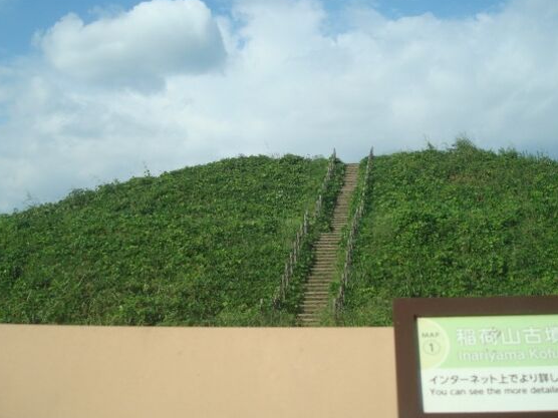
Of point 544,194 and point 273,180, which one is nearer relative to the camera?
point 544,194

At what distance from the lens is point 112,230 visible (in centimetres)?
2012

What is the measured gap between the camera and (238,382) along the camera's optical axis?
331 inches

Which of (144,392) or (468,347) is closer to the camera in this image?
(468,347)

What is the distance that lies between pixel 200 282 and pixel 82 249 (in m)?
4.38

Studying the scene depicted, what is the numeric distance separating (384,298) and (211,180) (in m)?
11.6

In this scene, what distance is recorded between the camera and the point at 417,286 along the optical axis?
15755mm

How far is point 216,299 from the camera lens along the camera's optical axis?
1591 centimetres

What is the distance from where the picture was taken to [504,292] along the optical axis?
15.4 metres

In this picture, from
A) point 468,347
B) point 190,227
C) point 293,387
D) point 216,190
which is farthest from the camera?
point 216,190

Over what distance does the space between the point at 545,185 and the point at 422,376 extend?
17081mm

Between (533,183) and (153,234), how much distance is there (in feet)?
42.2

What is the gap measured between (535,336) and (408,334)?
130 centimetres

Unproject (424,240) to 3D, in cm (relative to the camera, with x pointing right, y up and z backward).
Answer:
(399, -86, -1785)

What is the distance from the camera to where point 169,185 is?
25.0 metres

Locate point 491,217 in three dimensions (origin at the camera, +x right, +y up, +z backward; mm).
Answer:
(6135, -232, -18728)

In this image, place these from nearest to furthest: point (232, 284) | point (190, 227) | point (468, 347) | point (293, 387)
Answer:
point (468, 347) → point (293, 387) → point (232, 284) → point (190, 227)

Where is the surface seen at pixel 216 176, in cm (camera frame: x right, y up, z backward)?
(-249, 127, -2578)

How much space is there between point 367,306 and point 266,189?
989 cm

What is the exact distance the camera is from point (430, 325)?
261 inches

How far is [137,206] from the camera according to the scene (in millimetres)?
22750

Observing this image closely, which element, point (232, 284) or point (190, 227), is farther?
point (190, 227)

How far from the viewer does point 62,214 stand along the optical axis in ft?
75.7
